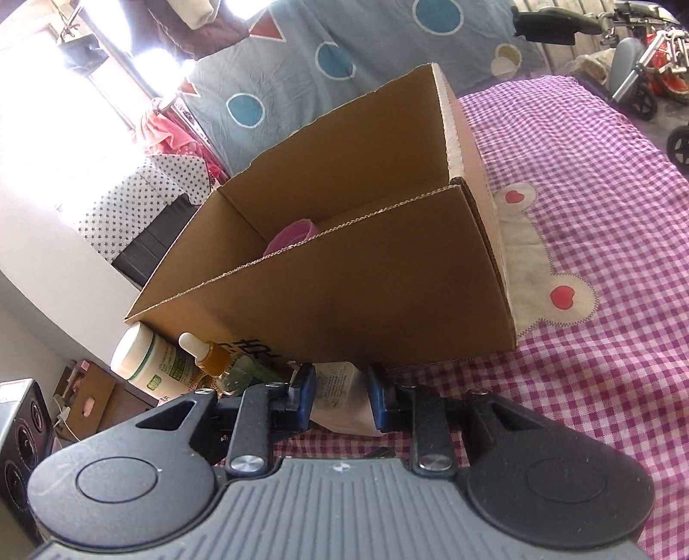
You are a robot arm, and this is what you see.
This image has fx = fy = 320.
**The point at x=199, y=290 is how far from the camera? Reply in plain English.**
The z-distance from the camera to the point at x=199, y=290 is 170 millimeters.

**What's the range from the camera to the charger located at x=339, y=394? Reply in plain English.**
The charger located at x=339, y=394 is at a depth of 135 millimeters.

**Farther one, the purple checked cloth located at x=603, y=215 or the blue dotted sheet located at x=344, y=57? Reply in plain English.**
Depth comparison of the purple checked cloth located at x=603, y=215 and the blue dotted sheet located at x=344, y=57: the farther is the blue dotted sheet.

**Can you measure the charger located at x=339, y=394 to the blue dotted sheet located at x=344, y=57? Reply in plain English.**
The 3D distance between the charger located at x=339, y=394 and the blue dotted sheet located at x=344, y=57 comes to 1479 millimeters.

**Looking at this photo, what's the depth of the point at x=174, y=333? Reply in plain English.**
The point at x=174, y=333 sits 232 millimeters from the camera.

**Work out which of the point at x=159, y=167 and the point at x=324, y=295 is closer to the camera. Reply in plain English.**
Looking at the point at x=159, y=167 and the point at x=324, y=295, the camera sits closer to the point at x=324, y=295.

**the depth at the point at x=270, y=312? Reply in plain English.**
Seen from the camera, the point at x=270, y=312 lies at a depth of 171 millimeters.

